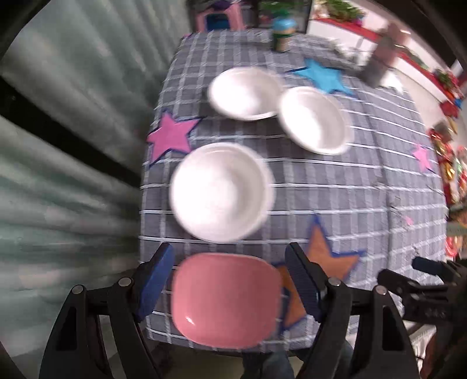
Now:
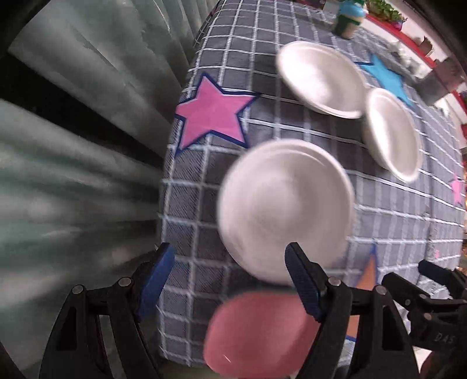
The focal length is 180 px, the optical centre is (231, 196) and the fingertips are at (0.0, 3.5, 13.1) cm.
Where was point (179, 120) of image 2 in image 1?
[149, 145]
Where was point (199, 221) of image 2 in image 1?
[165, 210]
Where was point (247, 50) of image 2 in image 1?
[195, 86]
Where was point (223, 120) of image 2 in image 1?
[177, 140]
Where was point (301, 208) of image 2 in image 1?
[237, 193]
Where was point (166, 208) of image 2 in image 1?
[143, 205]
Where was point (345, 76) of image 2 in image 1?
[268, 86]
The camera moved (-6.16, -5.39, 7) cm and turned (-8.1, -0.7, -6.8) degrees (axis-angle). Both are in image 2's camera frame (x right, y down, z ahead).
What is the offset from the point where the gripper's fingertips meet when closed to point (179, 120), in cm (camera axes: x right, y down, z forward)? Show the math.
In image 1: (149, 145)
Lens distortion: too large to triangulate
Estimated depth ≈ 19.5 cm
Right of the camera ≈ -6.2 cm
Down from the camera ≈ -9.2 cm
Offset = (right, down, depth) − fingertips = (-6.2, -9.2, 19.5) − (0.0, 3.5, 13.1) = (-6.2, -12.7, 6.4) cm
Would closing now pinch that exact spot? no
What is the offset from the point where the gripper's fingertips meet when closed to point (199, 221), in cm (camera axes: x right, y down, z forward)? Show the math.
In image 1: (165, 210)
Lens distortion: small
With the camera's turn undone = (165, 210) rotated by (8.1, 0.7, 6.8) degrees = (168, 177)
Disparity in y = 177 − 221 = -44 px
Pixels from centre = 177 − 196 = -19 px
Depth = (focal length × move down − pixels from centre × move ahead) / disparity = (180 × (-5.39) − (-19) × 7) / (-44) = (-970.2 − (-133)) / (-44) = -837.2 / (-44) = 19.0 cm
Right of the camera = (x − centre x) × depth / focal length = (199 − 231) × 19.0 / 180 = -3.4 cm
Down from the camera = (y − centre y) × depth / focal length = (221 − 196) × 19.0 / 180 = 2.6 cm
Offset = (right, down, depth) − fingertips = (-3.4, 2.6, 19.0) − (0.0, 3.5, 13.1) = (-3.4, -0.9, 5.9) cm
Would closing now pinch that exact spot? no
